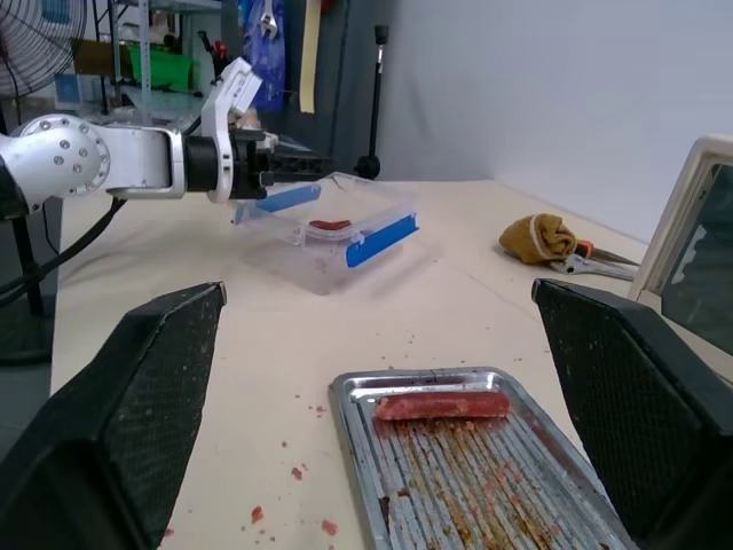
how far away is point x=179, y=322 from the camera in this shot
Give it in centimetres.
Its depth is about 7.8 centimetres.
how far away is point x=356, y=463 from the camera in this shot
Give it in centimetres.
Its depth is about 24.5 centimetres.
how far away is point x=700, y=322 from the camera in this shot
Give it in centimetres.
Its depth is about 35.8 centimetres.
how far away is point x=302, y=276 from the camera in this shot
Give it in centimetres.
Its depth is about 45.5 centimetres.
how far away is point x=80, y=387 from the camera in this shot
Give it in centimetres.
Its depth is about 6.0 centimetres.
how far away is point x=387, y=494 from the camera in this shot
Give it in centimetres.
Its depth is about 23.3 centimetres.
